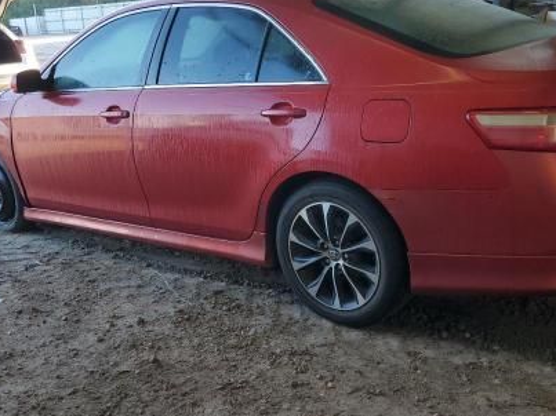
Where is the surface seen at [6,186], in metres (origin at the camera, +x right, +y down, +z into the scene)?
(-1.91, -0.15, 5.05)

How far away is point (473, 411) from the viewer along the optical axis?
2.62m

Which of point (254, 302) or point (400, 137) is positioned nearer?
point (400, 137)

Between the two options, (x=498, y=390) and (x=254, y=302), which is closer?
(x=498, y=390)

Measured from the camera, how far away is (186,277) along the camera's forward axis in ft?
13.4

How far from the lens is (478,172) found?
2.63m

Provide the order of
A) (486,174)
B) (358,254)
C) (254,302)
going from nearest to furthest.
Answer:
(486,174)
(358,254)
(254,302)

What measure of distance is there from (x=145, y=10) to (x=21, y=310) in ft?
5.85

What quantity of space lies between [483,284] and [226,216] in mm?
1349

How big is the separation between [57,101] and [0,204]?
49.1 inches

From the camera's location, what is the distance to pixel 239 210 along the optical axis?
348 cm

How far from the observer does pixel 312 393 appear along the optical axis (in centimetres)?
284

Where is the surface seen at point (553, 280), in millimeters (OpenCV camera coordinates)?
(1052, 276, 2634)

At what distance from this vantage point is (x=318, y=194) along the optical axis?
314 cm

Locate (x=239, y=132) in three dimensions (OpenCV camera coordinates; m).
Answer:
(-0.18, -0.36, 3.35)

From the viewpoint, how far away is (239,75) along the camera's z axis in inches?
135

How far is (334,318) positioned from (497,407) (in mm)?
929

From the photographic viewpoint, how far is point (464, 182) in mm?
2676

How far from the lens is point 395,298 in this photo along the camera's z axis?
10.1 feet

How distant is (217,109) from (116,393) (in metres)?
1.38

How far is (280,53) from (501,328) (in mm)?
1635

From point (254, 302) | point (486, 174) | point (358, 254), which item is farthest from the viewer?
point (254, 302)

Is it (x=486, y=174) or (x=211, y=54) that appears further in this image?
(x=211, y=54)
